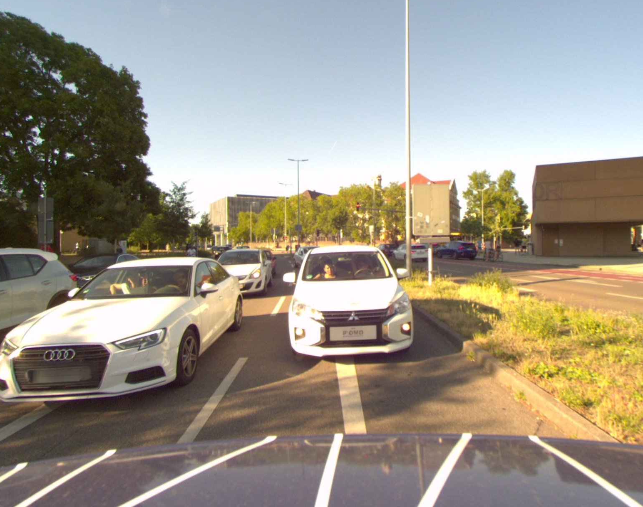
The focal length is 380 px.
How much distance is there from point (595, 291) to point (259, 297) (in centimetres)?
1039

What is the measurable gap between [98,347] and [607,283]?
16.0 m

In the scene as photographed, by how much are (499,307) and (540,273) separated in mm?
11476

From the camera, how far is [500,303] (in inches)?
355

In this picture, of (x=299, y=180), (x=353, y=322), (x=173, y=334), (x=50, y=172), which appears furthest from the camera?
(x=299, y=180)

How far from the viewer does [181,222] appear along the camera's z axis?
107 ft

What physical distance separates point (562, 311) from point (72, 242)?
71.4 m

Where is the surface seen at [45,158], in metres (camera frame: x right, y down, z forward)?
(-18.63, -6.49, 26.63)

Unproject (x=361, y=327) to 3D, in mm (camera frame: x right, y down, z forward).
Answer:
(504, 887, 4540)

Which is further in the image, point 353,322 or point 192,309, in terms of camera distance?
point 192,309

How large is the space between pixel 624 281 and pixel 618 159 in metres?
18.8

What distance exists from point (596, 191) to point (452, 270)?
1584 cm

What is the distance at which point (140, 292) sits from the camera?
18.5 ft

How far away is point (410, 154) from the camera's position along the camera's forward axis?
13779mm

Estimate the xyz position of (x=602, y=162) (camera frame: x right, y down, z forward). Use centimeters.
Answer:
(2146, -690, 2756)

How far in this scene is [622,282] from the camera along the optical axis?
43.8 feet

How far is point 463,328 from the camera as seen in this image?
6.45 metres

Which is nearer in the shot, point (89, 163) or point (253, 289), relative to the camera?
point (253, 289)

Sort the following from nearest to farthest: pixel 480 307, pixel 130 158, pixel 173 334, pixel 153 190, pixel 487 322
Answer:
pixel 173 334 → pixel 487 322 → pixel 480 307 → pixel 130 158 → pixel 153 190

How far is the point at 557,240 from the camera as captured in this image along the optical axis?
32.3m

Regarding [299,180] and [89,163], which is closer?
[89,163]

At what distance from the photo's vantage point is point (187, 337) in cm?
443

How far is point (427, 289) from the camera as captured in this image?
11853 millimetres
